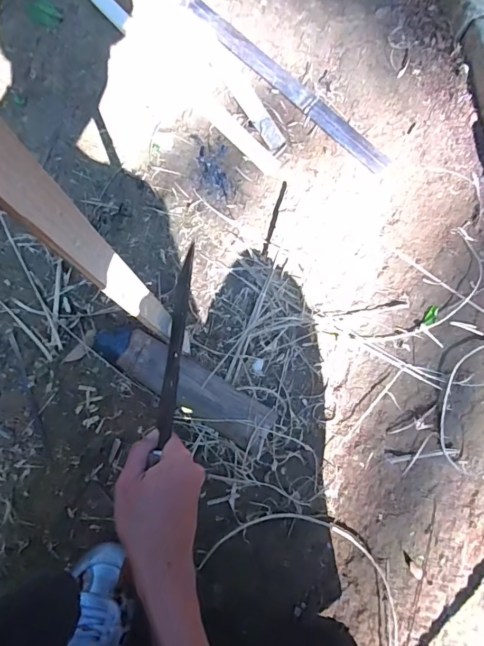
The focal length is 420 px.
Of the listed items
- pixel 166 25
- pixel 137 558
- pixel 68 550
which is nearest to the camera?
pixel 137 558

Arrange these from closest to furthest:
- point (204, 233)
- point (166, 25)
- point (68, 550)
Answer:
1. point (68, 550)
2. point (204, 233)
3. point (166, 25)

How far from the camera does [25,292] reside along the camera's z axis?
626 mm

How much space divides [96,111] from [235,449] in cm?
57.9

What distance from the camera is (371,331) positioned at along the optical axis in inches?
24.68

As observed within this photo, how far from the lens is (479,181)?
0.676 m

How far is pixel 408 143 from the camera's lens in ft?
2.287

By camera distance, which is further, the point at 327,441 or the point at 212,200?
the point at 212,200

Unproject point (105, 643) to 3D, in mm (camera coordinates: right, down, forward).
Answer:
(-154, 363, 479)

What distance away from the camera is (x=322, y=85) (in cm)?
71.8

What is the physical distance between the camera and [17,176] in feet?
0.562

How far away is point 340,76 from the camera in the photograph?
72.2 cm

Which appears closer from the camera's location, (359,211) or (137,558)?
(137,558)

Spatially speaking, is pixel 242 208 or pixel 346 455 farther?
pixel 242 208

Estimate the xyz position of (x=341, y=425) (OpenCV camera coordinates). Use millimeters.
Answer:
(140, 144, 593)

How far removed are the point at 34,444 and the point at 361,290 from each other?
517 millimetres

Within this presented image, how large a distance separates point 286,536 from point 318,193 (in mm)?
512

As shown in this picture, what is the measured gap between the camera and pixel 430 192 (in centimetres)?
67.7

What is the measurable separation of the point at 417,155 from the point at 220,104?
0.336 m

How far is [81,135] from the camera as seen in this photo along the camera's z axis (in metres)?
0.680

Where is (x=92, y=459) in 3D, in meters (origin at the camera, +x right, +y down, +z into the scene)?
(-0.203, 0.185, 0.575)

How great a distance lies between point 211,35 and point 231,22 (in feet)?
0.177

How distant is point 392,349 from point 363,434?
130 mm
